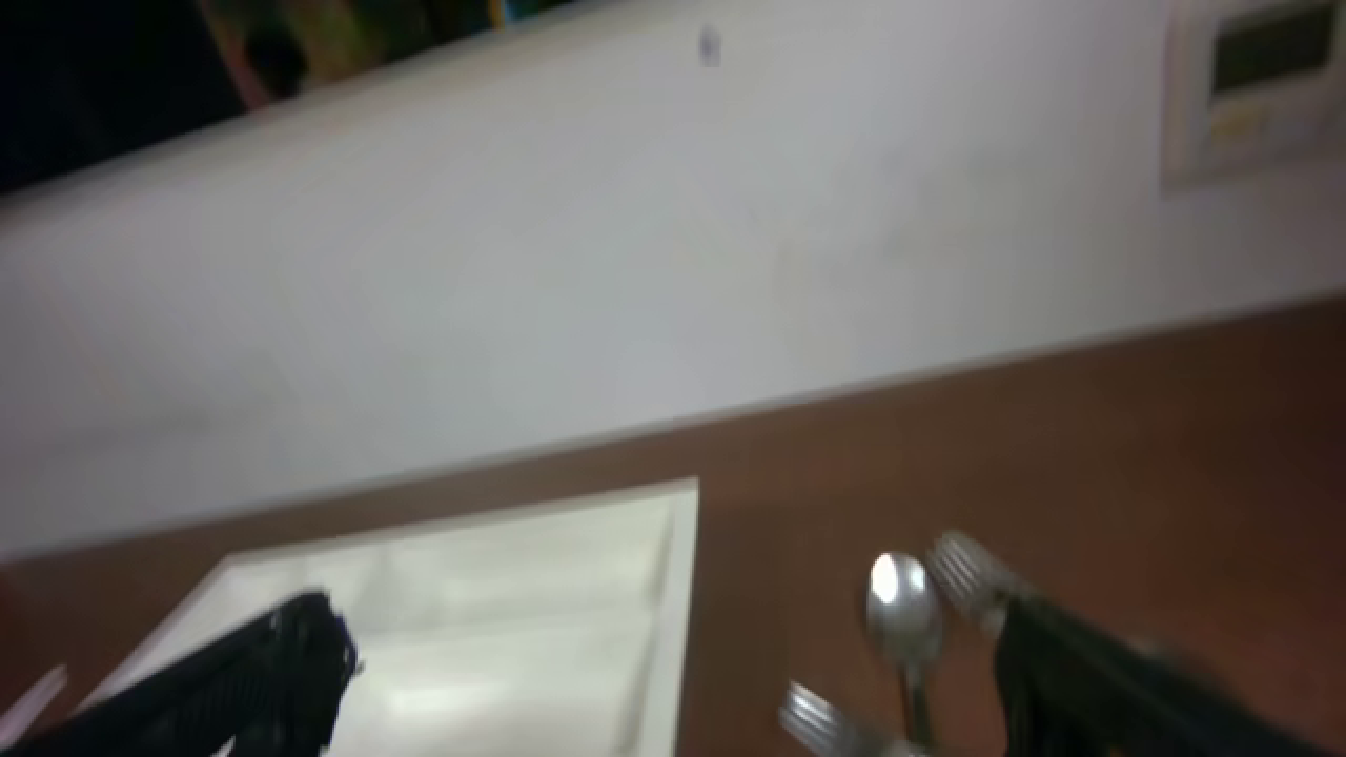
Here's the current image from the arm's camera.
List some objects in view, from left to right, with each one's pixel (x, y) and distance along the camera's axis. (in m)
- white plastic tray: [556, 627], 0.435 m
- metal spoon: [903, 610], 0.421 m
- metal fork: [979, 585], 0.428 m
- white thermostat: [1250, 83], 0.517 m

